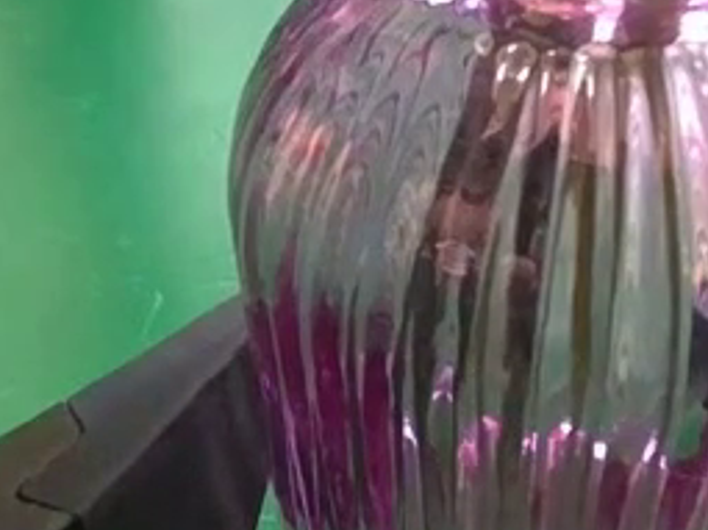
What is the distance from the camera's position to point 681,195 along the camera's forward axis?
6.2 centimetres

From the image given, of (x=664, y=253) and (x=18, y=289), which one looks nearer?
(x=664, y=253)

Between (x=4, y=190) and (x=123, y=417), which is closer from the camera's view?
(x=123, y=417)

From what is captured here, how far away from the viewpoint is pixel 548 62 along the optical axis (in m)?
0.064

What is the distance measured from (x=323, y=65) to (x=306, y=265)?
0.054 feet

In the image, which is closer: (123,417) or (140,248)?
(123,417)

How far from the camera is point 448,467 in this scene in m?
0.073

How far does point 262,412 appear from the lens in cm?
9.4

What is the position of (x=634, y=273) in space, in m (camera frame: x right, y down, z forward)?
(0.020, 0.001, 0.063)

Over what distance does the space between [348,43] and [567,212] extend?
0.023 meters

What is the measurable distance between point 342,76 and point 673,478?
0.041 m

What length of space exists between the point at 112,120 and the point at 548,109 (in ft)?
0.684

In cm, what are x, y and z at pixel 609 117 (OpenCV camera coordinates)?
(1.8, -1.1, 6.2)

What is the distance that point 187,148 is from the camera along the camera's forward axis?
0.794 feet

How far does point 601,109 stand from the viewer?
0.062 m

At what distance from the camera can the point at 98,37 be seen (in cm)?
29.5

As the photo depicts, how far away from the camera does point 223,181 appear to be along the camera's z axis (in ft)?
0.747
